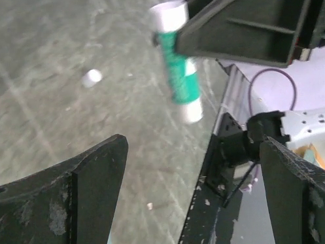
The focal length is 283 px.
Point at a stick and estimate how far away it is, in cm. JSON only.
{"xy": [178, 73], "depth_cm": 16.7}
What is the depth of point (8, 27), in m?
0.355
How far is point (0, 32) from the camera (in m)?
0.346
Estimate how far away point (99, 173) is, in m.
0.111
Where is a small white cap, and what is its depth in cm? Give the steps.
Pixel: (91, 78)
Endpoints: (82, 84), (100, 71)
Apparent size = sqrt((100 - 82)^2 + (84 - 71)^2) = 22 px
True size ≈ 3.2 cm
Distance = focal length * true size / apparent size = 283 * 3.2 / 22 = 41.2 cm
